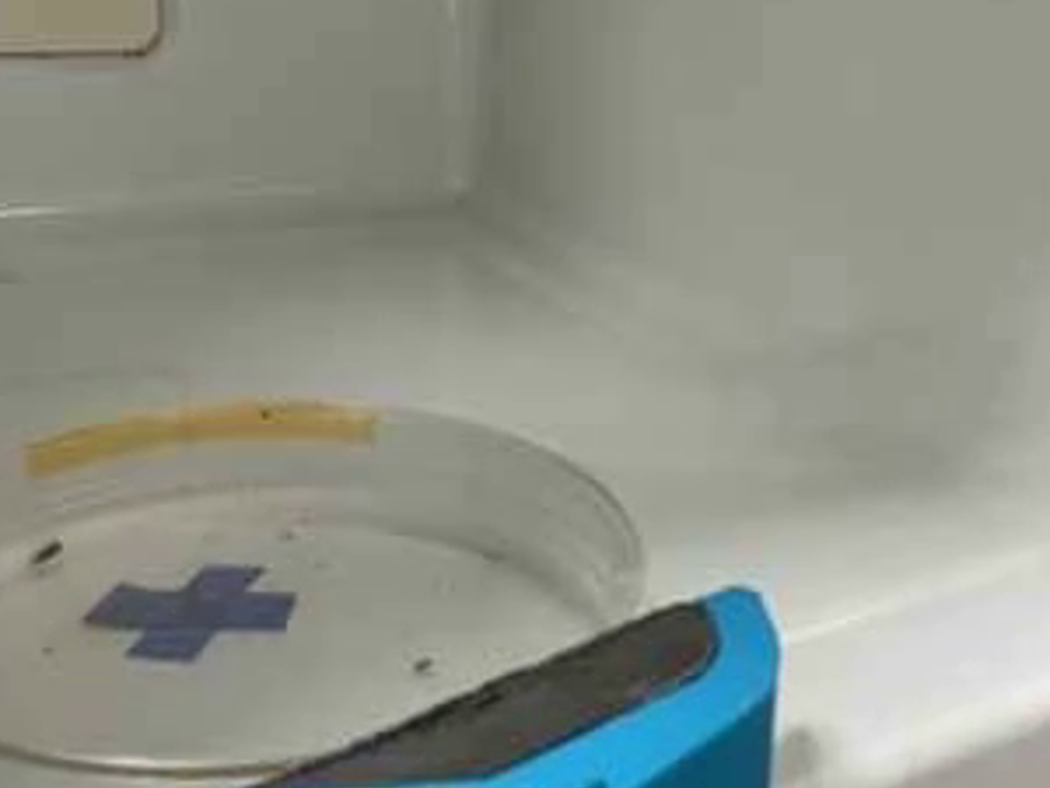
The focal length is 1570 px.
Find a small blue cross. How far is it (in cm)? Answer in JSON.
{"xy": [180, 618], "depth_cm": 20.5}
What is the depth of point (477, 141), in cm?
39.7
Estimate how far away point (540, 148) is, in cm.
37.5
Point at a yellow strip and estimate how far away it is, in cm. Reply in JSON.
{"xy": [239, 422], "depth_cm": 23.2}
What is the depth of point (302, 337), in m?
0.307
